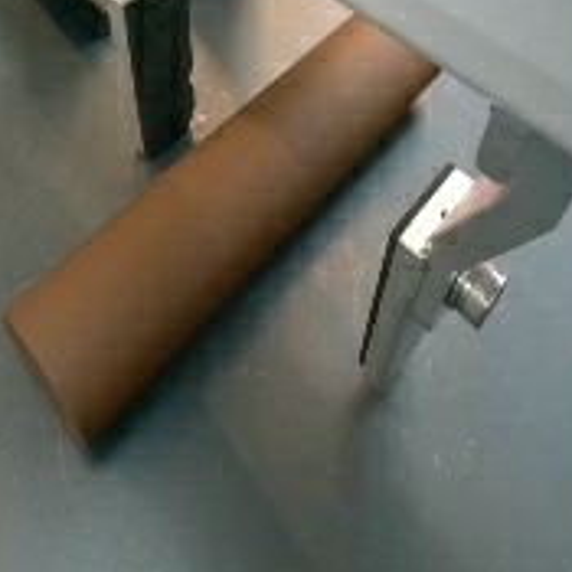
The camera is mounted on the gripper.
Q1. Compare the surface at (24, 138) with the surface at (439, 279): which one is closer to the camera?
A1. the surface at (439, 279)

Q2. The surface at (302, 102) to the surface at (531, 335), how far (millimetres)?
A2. 83 mm

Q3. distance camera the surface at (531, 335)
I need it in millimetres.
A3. 153 mm

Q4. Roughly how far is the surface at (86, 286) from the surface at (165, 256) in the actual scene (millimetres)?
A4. 19 mm

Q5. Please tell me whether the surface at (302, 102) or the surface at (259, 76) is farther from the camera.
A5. the surface at (259, 76)

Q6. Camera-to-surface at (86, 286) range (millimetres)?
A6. 113 mm

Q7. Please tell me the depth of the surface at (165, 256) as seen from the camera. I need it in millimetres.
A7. 121 mm

